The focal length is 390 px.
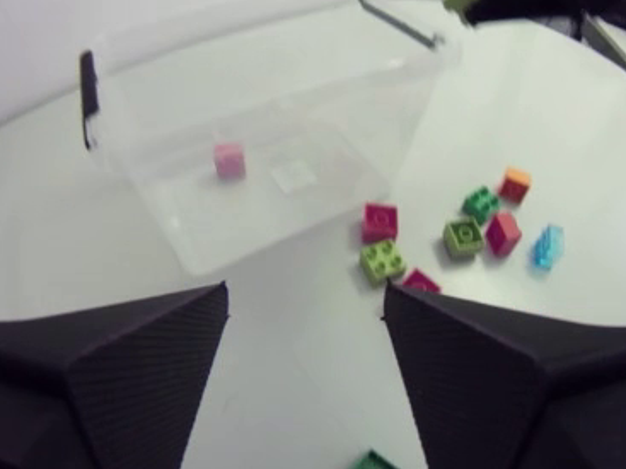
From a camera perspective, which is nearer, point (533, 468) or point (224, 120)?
point (533, 468)

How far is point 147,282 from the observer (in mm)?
338

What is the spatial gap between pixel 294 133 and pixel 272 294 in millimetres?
149

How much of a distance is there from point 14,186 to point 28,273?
6.25 inches

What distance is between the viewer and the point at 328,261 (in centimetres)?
35.7

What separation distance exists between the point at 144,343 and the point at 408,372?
0.063m

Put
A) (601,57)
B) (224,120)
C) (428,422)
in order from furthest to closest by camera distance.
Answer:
(601,57) → (224,120) → (428,422)

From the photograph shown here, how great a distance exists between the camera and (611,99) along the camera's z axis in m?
0.570

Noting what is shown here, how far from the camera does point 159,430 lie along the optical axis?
0.070 metres

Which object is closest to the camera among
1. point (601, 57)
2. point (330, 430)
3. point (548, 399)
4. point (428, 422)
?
point (548, 399)

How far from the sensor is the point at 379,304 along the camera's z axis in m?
0.333

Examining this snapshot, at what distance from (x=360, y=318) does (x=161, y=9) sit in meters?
0.578

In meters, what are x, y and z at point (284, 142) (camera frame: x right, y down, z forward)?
(-0.019, -0.062, 0.254)

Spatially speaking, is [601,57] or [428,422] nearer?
[428,422]

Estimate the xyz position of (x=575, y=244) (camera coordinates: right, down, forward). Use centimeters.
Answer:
(30.0, 2.0, 36.9)

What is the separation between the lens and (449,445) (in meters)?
0.070

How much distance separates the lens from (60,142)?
1.491ft

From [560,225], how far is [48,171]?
64.2 cm

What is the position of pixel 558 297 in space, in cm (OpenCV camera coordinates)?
(24.7, 7.0, 33.1)

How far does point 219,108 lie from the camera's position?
38.3 centimetres

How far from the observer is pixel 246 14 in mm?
328

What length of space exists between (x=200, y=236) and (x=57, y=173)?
0.282 metres

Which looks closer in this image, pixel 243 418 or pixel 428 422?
pixel 428 422
